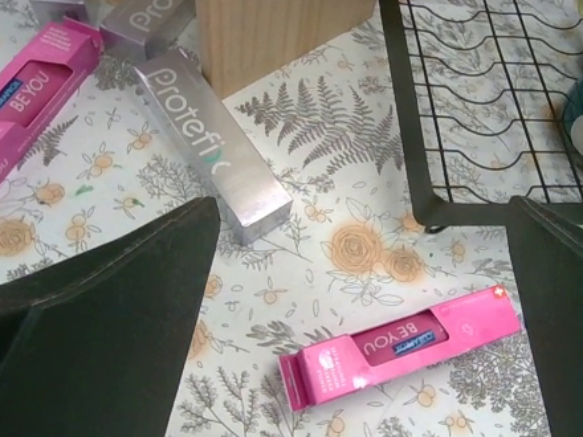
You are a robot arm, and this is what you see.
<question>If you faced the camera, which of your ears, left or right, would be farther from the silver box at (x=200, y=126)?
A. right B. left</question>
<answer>B</answer>
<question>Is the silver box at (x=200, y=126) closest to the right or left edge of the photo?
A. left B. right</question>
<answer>A</answer>
